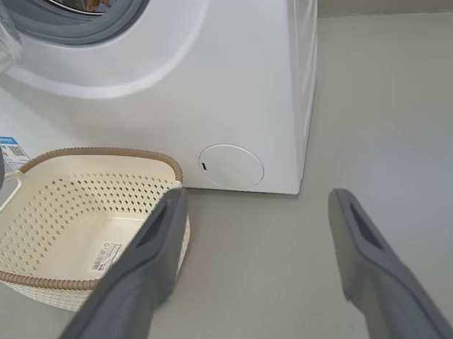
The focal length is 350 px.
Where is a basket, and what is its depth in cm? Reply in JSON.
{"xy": [48, 244], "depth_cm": 58.1}
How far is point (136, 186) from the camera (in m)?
0.583
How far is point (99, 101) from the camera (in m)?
0.521
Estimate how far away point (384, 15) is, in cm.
105.1
